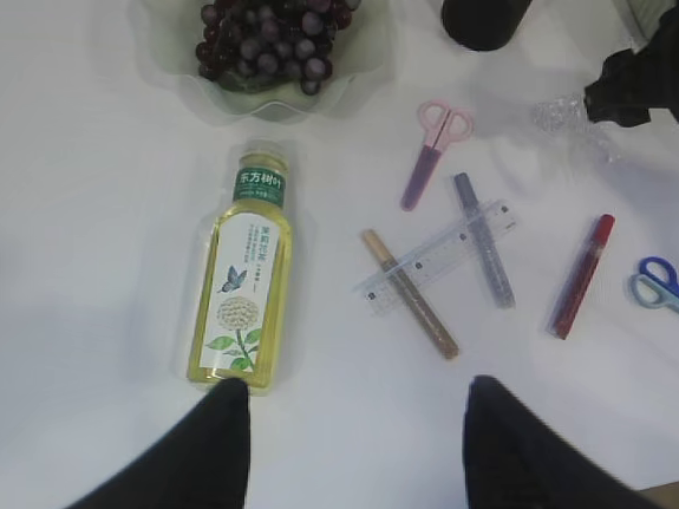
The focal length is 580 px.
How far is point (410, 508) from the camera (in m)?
0.443
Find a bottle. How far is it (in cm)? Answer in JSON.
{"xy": [247, 287], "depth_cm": 41.7}
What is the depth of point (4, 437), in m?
0.423
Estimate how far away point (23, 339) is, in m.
0.446
